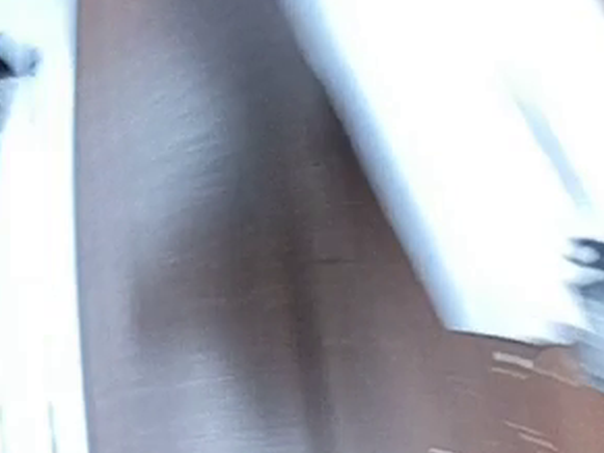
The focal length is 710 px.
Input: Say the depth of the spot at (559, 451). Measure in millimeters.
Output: The camera is 247 mm from the spot at (559, 451).
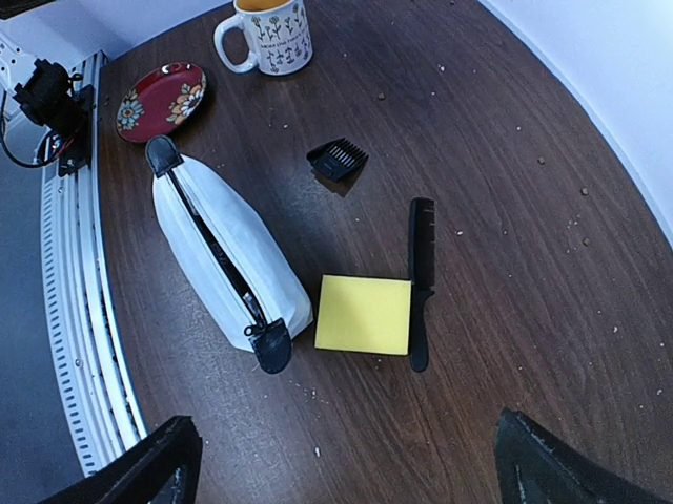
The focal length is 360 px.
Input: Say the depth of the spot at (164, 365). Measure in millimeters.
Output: The camera is 352 mm from the spot at (164, 365).
